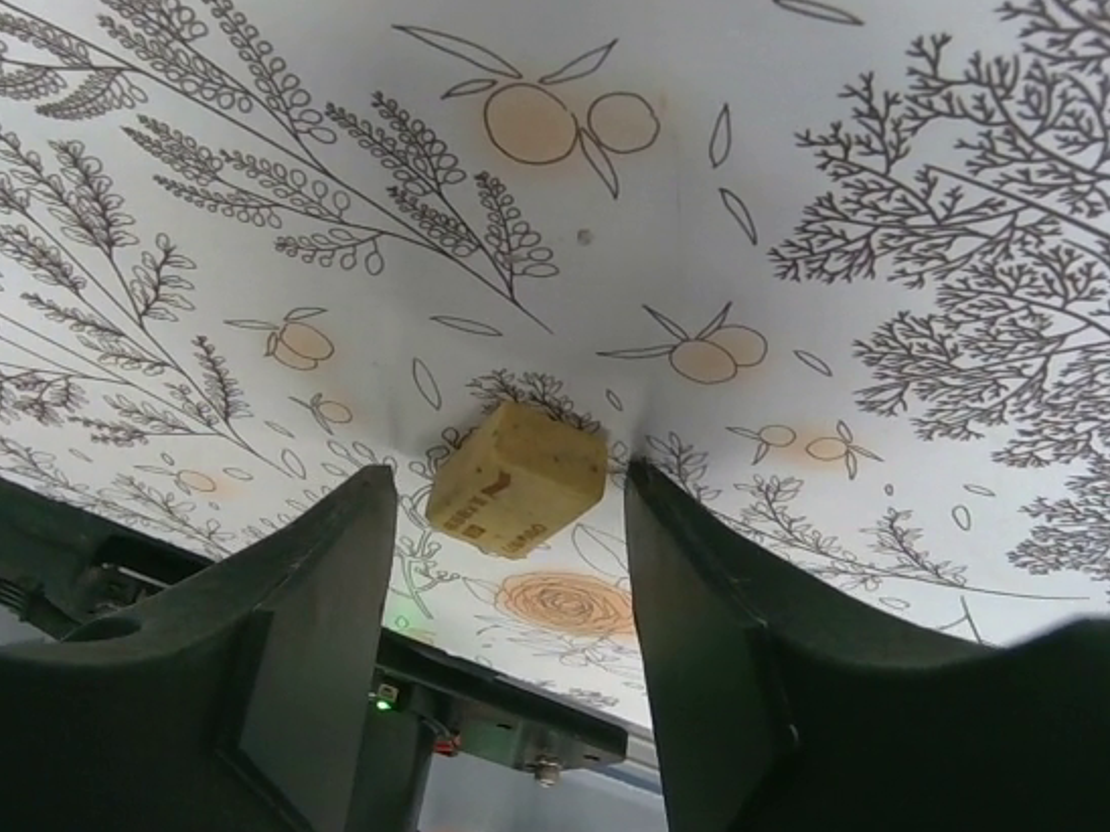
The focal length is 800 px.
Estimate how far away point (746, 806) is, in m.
0.071
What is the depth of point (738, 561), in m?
0.094
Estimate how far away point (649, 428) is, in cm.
13.8
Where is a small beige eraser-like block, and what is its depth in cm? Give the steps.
Pixel: (525, 474)
Endpoints: (454, 455), (584, 512)
Size in the image = √((584 - 454)² + (512 - 455)²) = 142 px
Physical size ≈ 2.5 cm
Distance from the camera = focal length × physical size / size in the image = 800 × 2.5 / 142 = 14.1 cm
